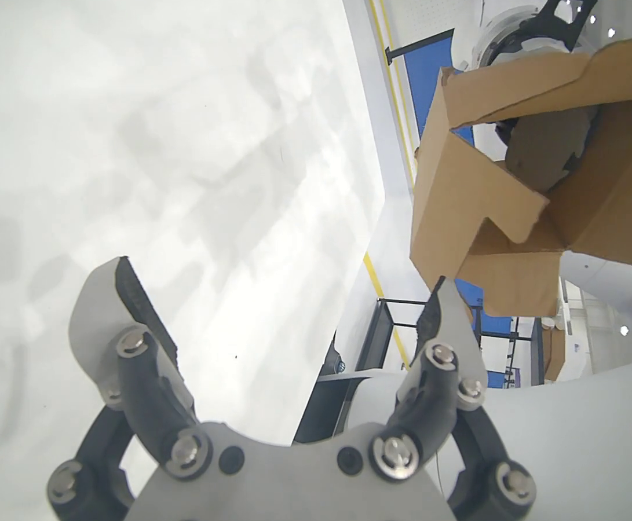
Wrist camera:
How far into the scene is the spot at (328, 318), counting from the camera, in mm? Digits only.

468

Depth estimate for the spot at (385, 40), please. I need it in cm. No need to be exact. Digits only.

244

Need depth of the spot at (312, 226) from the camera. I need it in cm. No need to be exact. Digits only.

41

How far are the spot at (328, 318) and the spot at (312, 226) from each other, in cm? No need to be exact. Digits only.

16

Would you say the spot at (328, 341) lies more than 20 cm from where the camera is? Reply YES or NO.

YES

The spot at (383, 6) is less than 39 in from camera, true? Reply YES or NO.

NO

